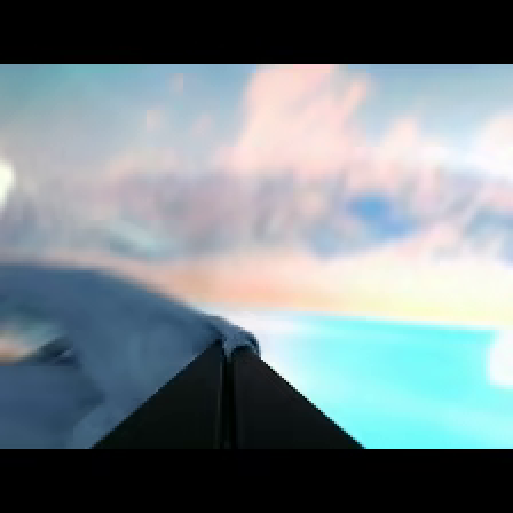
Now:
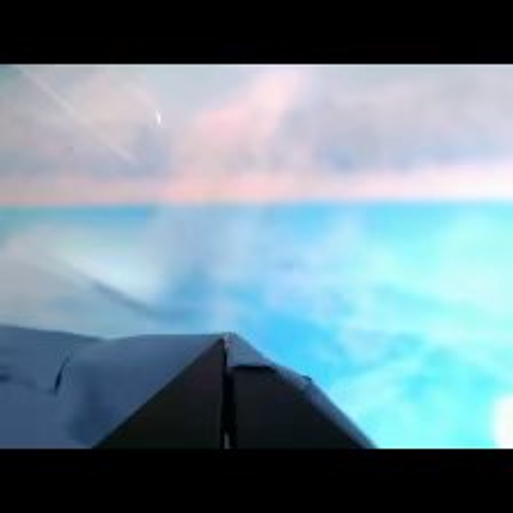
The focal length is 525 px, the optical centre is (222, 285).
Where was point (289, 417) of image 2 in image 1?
on the gripper
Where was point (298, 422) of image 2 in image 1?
on the gripper
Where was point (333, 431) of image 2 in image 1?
on the gripper
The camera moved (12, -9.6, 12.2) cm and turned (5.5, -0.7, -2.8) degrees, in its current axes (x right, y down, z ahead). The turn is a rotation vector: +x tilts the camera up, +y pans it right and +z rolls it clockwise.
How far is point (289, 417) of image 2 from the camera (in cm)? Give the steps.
In image 1: it moves with the camera, so can't triangulate
Estimated depth ≈ 13.3 cm
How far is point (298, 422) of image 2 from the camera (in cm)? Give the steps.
In image 1: it moves with the camera, so can't triangulate
Estimated depth ≈ 13.2 cm
